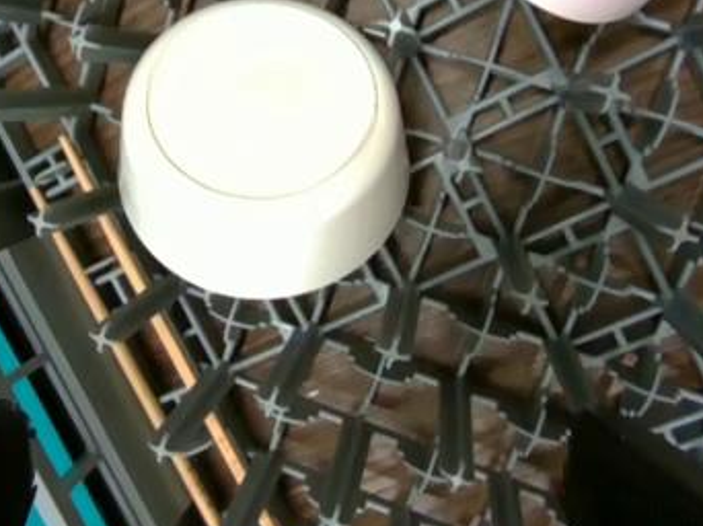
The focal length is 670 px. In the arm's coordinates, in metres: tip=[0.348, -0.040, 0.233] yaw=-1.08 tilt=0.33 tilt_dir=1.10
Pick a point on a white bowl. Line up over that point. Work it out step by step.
White bowl: at (264, 148)
Where the gripper would land: (378, 229)
Gap right in the picture ≈ -0.038 m
Gap up in the picture ≈ 0.029 m
Picture right, in the arm's axes = (cos(yaw), sin(yaw)) = (cos(-1.08), sin(-1.08)) = (0.471, -0.882)
Picture up, in the arm's axes = (-sin(yaw), cos(yaw)) = (0.882, 0.471)
Move = gap right * picture right + gap up * picture up = -0.038 * (0.471, -0.882) + 0.029 * (0.882, 0.471) = (0.008, 0.047) m
Goal = tip + move = (0.348, -0.040) + (0.008, 0.047) = (0.356, 0.007) m
Distance to move = sqrt(0.008^2 + 0.047^2) = 0.048 m
Lined up before moving (within 0.02 m)? 0.048 >= 0.02, so no
